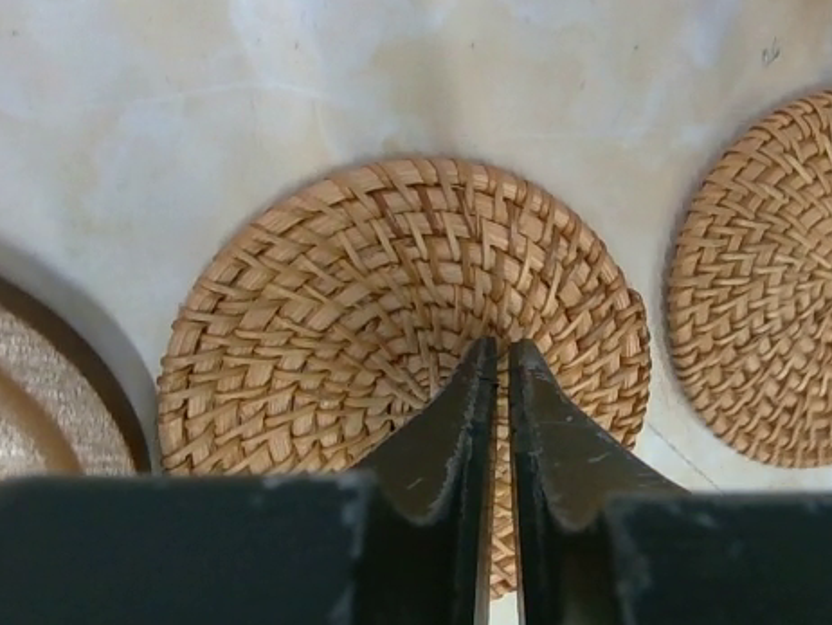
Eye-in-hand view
Lateral offset direction of the wooden coaster located at (x=15, y=400) relative to the TCP: left or right?
left
How far are you from the woven coaster located at (x=820, y=325)? Measure from the fingertips. (Unit: millimetres)
86
